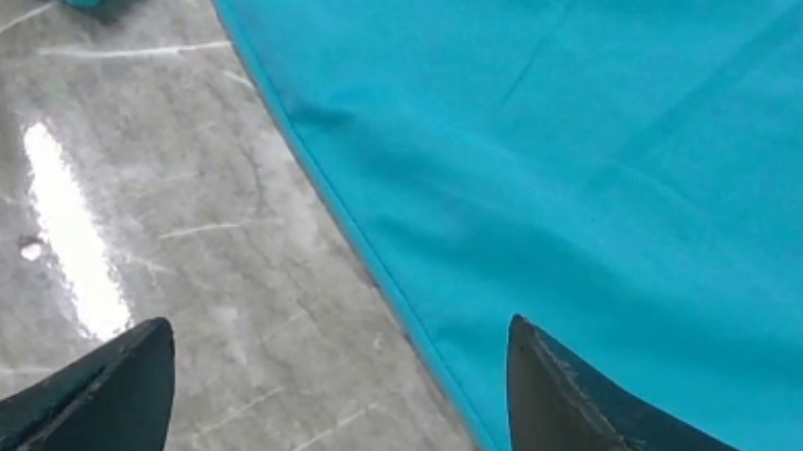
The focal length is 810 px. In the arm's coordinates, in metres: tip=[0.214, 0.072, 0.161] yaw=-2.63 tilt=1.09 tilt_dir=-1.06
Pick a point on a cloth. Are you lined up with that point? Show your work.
Cloth: pixel (616, 40)
Where the gripper would land if lowered straight down: (350, 381)
Gap right in the picture ~ 0.106 m
Gap up in the picture ~ 0.136 m
Picture right, in the arm's axes = (cos(yaw), sin(yaw)) = (cos(-2.63), sin(-2.63)) = (-0.872, -0.490)
Picture up, in the arm's axes = (-sin(yaw), cos(yaw)) = (0.490, -0.872)
Move = gap right * picture right + gap up * picture up = 0.106 * (-0.872, -0.490) + 0.136 * (0.490, -0.872) = (-0.026, -0.171) m
Goal = tip + move = (0.214, 0.072) + (-0.026, -0.171) = (0.188, -0.099) m
Distance to move = sqrt((-0.026)**2 + (-0.171)**2) = 0.173 m
Lined up (within 0.02 m)? 0.173 >= 0.02, so no
